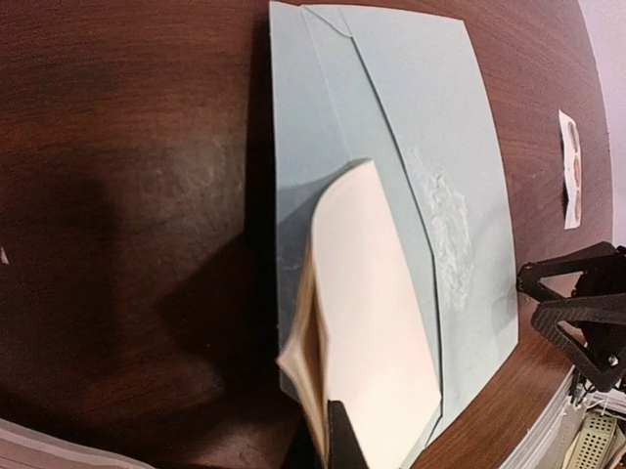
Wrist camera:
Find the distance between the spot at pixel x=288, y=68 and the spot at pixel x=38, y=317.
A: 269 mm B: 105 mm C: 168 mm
B: 105 mm
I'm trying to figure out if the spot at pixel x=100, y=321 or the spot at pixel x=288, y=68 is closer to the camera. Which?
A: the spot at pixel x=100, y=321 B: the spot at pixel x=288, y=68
A: the spot at pixel x=100, y=321
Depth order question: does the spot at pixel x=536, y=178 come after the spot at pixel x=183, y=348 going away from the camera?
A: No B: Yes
B: Yes
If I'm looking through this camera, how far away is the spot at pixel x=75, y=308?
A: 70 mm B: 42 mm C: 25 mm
A: 70 mm
